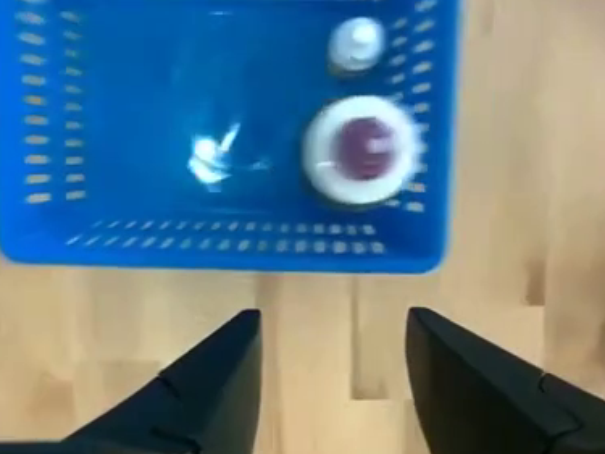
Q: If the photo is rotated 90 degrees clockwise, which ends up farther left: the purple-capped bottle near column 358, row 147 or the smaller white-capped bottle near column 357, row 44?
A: the purple-capped bottle
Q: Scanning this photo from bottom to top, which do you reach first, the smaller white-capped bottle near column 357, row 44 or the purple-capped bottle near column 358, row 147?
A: the purple-capped bottle
